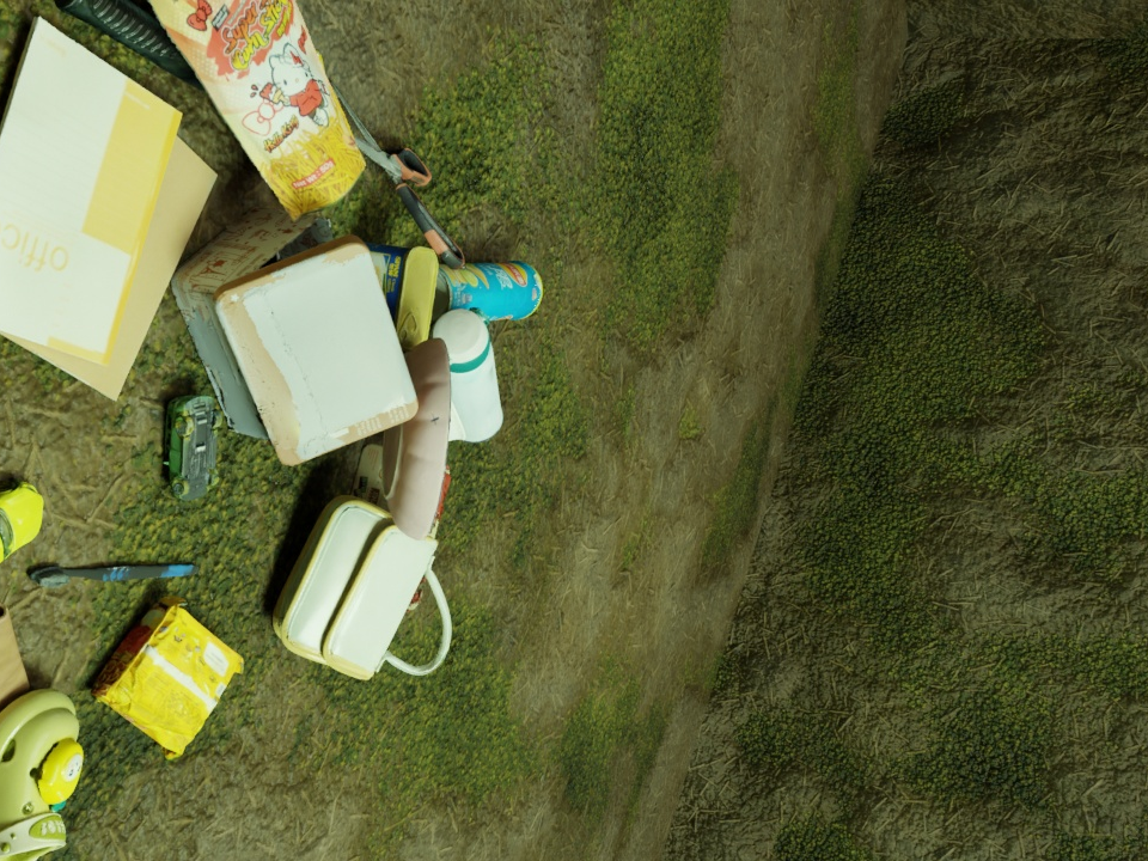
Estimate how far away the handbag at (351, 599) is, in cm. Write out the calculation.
Opposite edges: (294, 565), (450, 643)
Physical span across the line of sight ≈ 17.5 cm
Apparent span = √((450 − 294)² + (643 − 565)²) = 174 px
Focal length ≈ 1100 px
Distance = focal length × physical span / apparent span = 1100 × 17.5 / 174 = 110.6 cm
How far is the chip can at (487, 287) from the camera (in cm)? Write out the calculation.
Opposite edges: (437, 292), (543, 289)
Physical span across the line of sight ≈ 11.9 cm
Apparent span = √((543 − 437)² + (292 − 289)²) = 106 px
Distance = focal length × physical span / apparent span = 1100 × 11.9 / 106 = 123.5 cm
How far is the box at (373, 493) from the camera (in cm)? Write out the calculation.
Opposite edges: (444, 471), (408, 613)
Physical span across the line of sight ≈ 15.7 cm
Apparent span = √((444 − 408)² + (613 − 471)²) = 146 px
Distance = focal length × physical span / apparent span = 1100 × 15.7 / 146 = 118.3 cm
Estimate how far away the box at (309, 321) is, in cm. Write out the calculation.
Opposite edges: (251, 215), (344, 447)
Physical span across the line of sight ≈ 21.1 cm
Apparent span = √((344 − 251)² + (447 − 215)²) = 250 px
Distance = focal length × physical span / apparent span = 1100 × 21.1 / 250 = 92.8 cm
